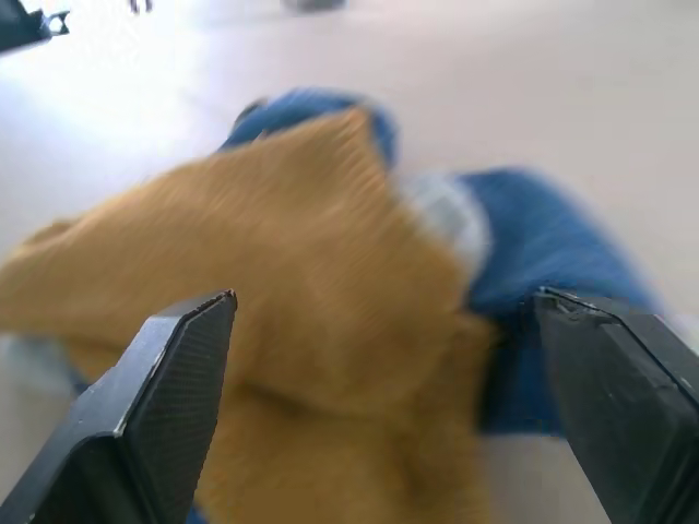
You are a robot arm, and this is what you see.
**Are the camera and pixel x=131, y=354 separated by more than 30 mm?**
Yes

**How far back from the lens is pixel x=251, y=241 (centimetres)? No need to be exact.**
~13 cm

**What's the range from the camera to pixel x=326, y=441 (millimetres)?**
~108 mm

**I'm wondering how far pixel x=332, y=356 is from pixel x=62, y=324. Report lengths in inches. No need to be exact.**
~3 in

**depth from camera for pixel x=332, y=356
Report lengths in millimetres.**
~110 mm

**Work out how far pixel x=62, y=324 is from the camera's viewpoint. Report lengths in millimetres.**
~127 mm

